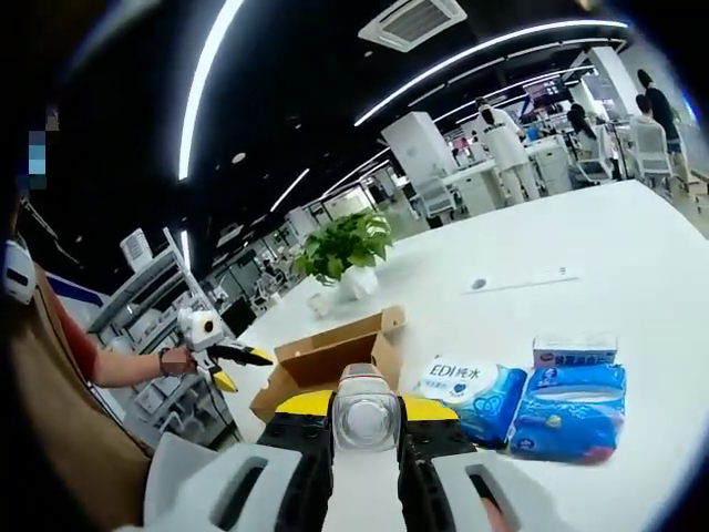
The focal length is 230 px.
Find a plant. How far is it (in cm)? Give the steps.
Pixel: (350, 241)
Opposite edges: (296, 269), (389, 226)
Size in pixels = √((389 - 296)² + (269 - 226)²) = 102 px
True size ≈ 36.8 cm
Depth = focal length · true size / size in pixels = 230 · 36.8 / 102 = 83.0 cm
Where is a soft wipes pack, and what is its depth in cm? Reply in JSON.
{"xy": [483, 392], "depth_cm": 21.8}
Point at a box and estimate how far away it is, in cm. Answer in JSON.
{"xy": [314, 360], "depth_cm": 49.6}
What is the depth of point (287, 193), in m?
5.116
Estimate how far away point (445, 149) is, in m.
4.663
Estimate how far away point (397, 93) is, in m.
2.995
